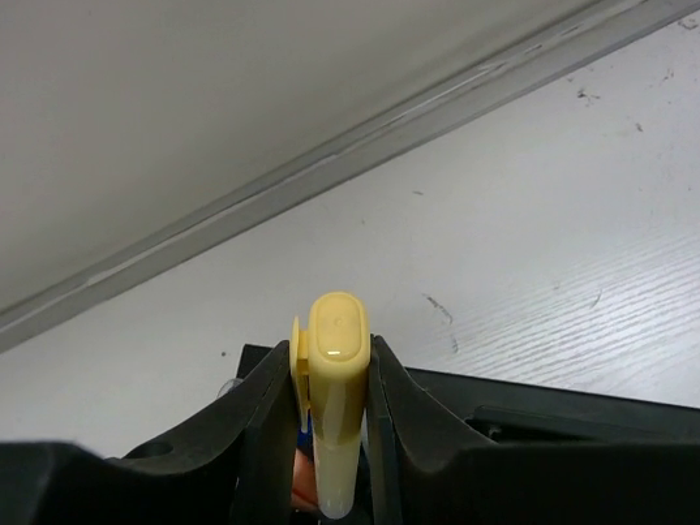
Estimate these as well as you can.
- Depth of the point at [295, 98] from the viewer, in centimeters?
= 38.1
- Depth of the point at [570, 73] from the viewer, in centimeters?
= 37.0
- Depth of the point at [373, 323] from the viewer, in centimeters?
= 35.3
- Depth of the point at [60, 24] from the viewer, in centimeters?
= 27.1
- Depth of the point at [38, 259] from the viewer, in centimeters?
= 44.4
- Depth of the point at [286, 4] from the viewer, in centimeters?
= 30.7
